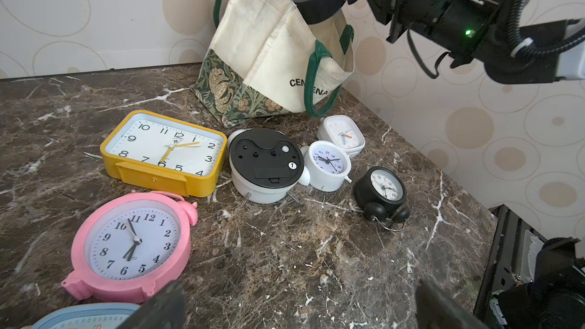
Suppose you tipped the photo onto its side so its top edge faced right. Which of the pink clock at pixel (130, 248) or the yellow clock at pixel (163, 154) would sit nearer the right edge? The yellow clock
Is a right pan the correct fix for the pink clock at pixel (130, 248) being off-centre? No
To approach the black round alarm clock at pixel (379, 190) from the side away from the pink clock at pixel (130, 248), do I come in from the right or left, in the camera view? Right
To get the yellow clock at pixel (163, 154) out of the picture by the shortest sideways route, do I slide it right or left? Left
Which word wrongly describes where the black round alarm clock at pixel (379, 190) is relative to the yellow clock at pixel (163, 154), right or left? Left
